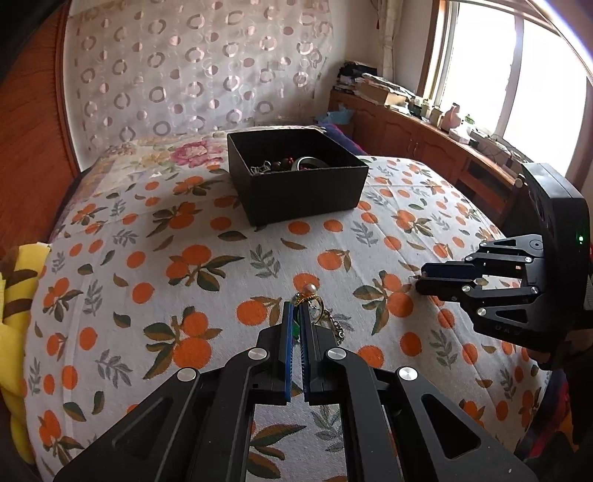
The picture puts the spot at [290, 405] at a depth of 11.6 cm.
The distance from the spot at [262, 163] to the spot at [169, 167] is 78.0 cm.
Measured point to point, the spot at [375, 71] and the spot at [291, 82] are 80.2 cm apart.
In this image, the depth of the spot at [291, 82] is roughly 163.1 cm.
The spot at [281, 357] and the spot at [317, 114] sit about 234.9 cm from each other.
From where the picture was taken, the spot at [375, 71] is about 153.0 cm away.
